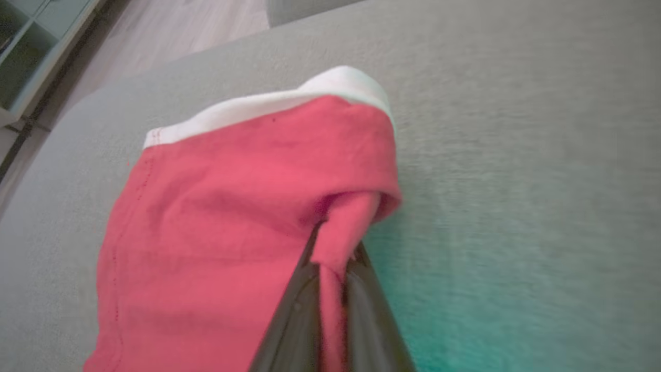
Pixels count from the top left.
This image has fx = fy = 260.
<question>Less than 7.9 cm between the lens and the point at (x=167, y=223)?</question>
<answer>no</answer>
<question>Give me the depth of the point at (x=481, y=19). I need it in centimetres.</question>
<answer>approx. 16.8 cm</answer>
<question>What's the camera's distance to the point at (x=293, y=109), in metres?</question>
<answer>approx. 0.124 m</answer>
